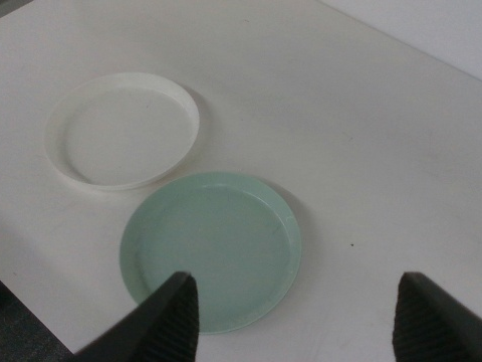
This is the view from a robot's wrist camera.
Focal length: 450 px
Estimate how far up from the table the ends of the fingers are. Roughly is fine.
To bring its tips level with the table, the hand must descend 32 cm.
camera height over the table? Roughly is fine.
The camera is 44 cm above the table.
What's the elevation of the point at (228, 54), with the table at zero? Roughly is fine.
The point at (228, 54) is 0 cm above the table.
